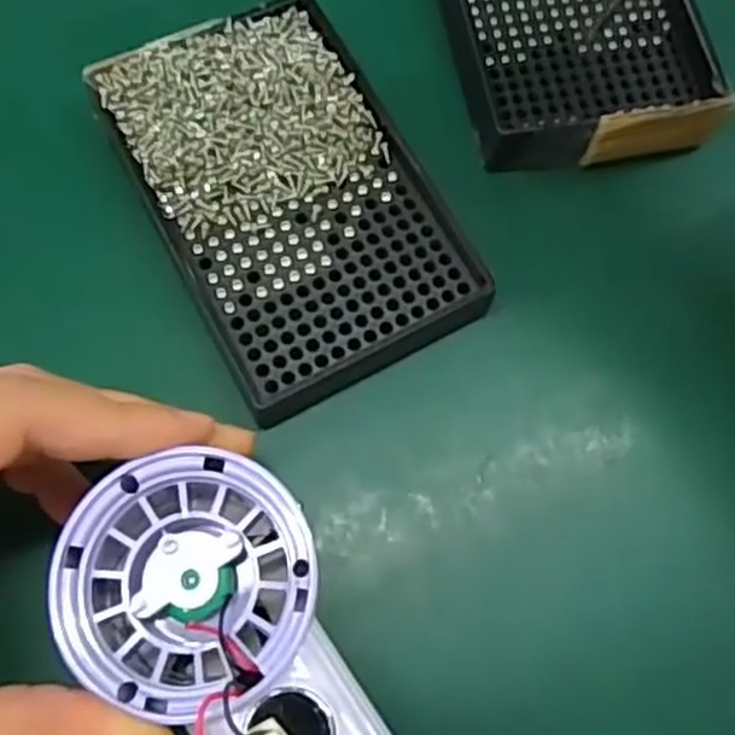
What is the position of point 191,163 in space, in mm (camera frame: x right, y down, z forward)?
(-59, -69, 274)

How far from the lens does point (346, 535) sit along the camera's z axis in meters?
0.259

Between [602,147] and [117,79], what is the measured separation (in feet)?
0.563

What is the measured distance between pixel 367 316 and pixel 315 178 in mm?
53

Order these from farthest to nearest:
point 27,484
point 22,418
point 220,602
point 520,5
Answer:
point 520,5 > point 27,484 > point 220,602 > point 22,418

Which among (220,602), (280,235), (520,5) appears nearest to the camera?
(220,602)

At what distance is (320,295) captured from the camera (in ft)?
0.883

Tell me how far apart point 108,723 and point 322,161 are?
18.3 cm

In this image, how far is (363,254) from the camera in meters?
0.275

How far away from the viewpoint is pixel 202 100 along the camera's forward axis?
10.93 inches

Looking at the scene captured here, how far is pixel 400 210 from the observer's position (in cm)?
28.1

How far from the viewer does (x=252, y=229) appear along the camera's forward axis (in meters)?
0.274

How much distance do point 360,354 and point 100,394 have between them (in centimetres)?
9.1

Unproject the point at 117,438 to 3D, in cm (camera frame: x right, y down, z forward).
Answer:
(-6.1, 1.7, 20.0)

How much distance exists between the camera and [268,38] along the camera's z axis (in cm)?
28.8

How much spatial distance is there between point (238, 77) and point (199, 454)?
0.467 feet

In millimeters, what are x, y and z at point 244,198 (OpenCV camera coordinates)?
(-42, -57, 275)

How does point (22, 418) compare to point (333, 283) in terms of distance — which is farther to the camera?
point (333, 283)

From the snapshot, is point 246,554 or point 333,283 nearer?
point 246,554

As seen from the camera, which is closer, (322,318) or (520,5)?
(322,318)

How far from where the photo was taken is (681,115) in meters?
0.281

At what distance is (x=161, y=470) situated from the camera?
0.208 m
